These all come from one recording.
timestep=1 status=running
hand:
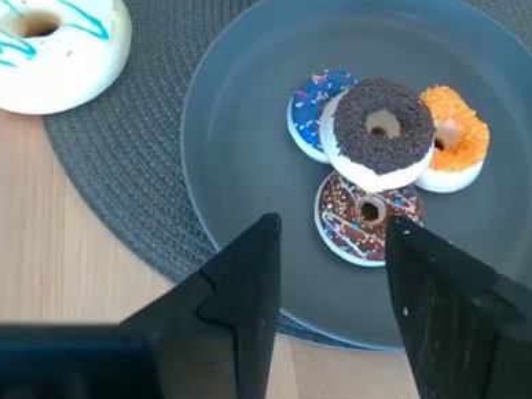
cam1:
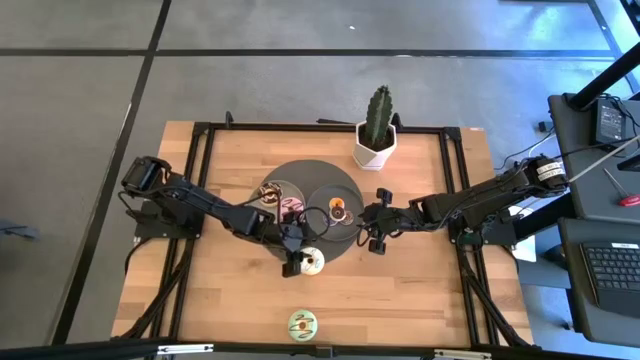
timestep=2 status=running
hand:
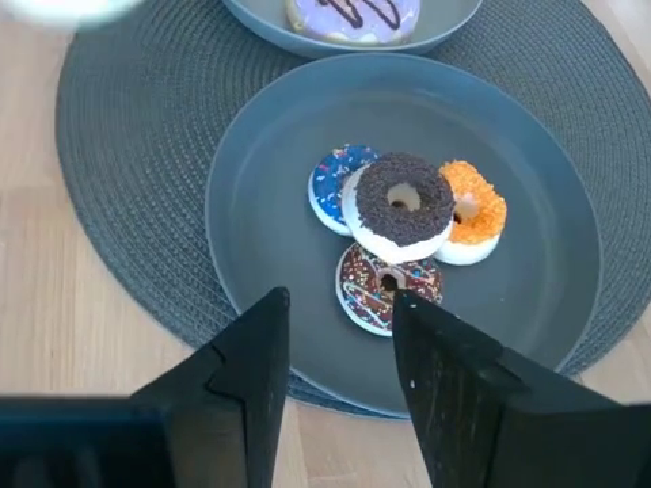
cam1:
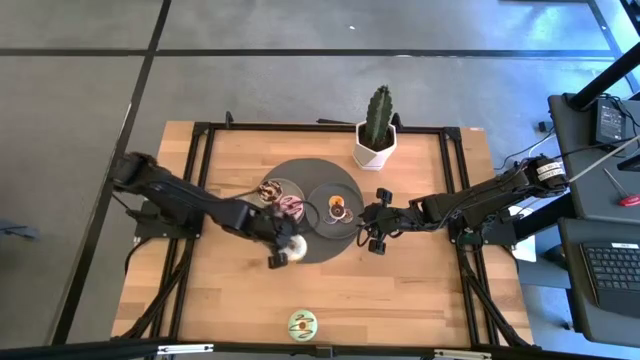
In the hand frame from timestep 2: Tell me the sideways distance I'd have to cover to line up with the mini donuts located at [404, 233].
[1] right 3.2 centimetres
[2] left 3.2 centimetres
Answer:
[1] right 3.2 centimetres
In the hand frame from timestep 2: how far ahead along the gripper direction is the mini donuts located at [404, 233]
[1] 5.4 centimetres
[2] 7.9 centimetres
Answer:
[2] 7.9 centimetres
